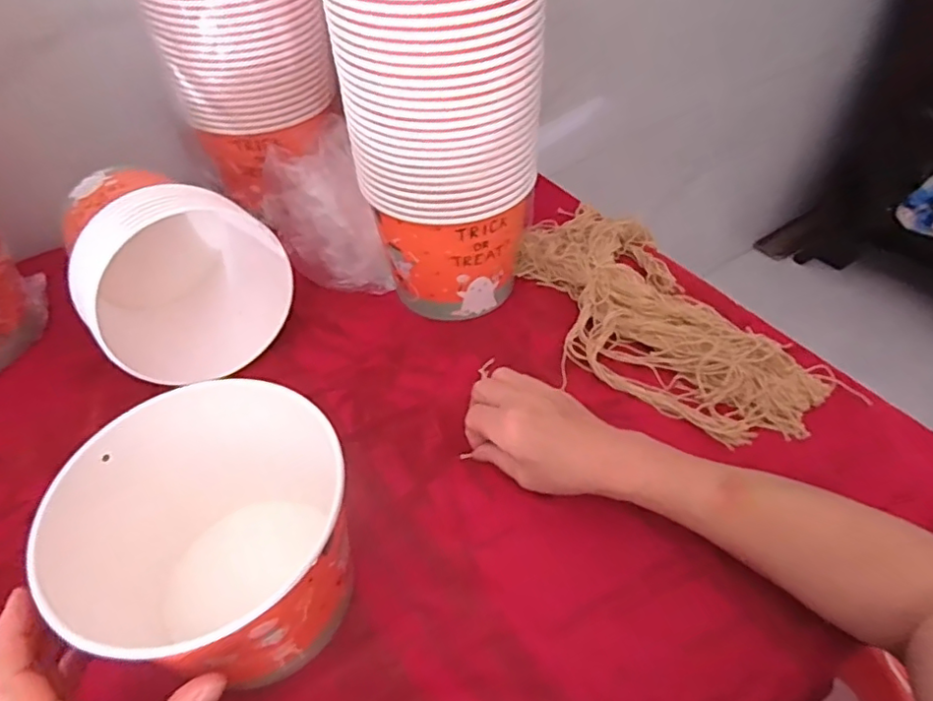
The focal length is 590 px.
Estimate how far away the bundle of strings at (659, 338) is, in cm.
58.5
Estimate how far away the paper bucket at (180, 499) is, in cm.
38.6
